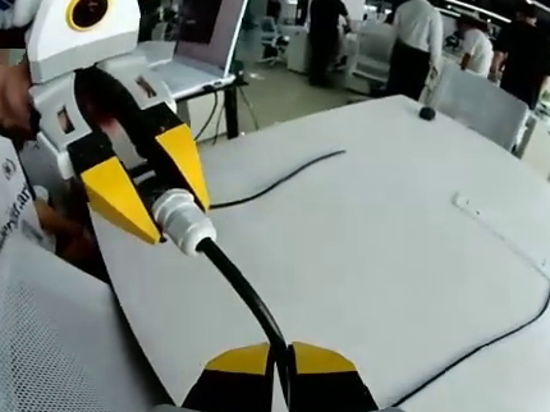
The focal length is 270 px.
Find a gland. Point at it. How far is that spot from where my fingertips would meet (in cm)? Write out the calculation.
Where the fingertips would meet: pixel (281, 336), depth ≈ 12.5 cm
Gland: pixel (178, 215), depth ≈ 11.0 cm
Ahead = object depth − fingertip depth = 11.0 − 12.5 = -1.5 cm
Right of the fingertips ≈ -4.4 cm
Down from the fingertips ≈ -6.1 cm
Straight-line distance = √(ahead² + right² + down²) = √((-1.5)² + (-4.4)² + (-6.1)²) = 7.7 cm
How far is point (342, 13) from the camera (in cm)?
265.4
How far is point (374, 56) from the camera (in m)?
2.363
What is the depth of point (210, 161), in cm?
52.8
